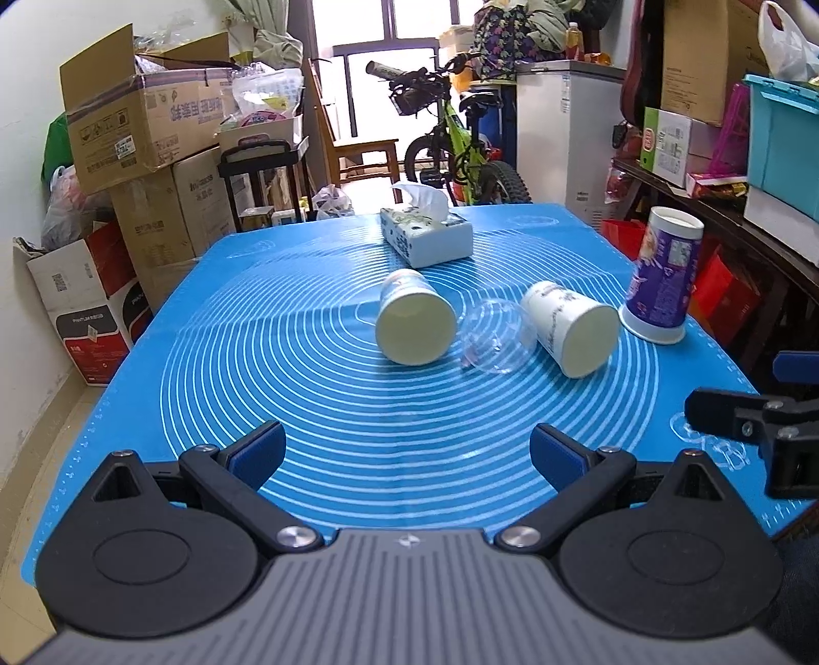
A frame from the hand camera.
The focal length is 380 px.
If they were matching objects, which would take up fewer pixels in this wrist-camera shot, the cup or the bicycle?
the bicycle

Sorting objects by depth in ascending order, with depth measured from the camera, which comes last, the cup or the bicycle?
the bicycle

If you read the photo like a line of Hebrew text, does the cup come before or after the middle?
before

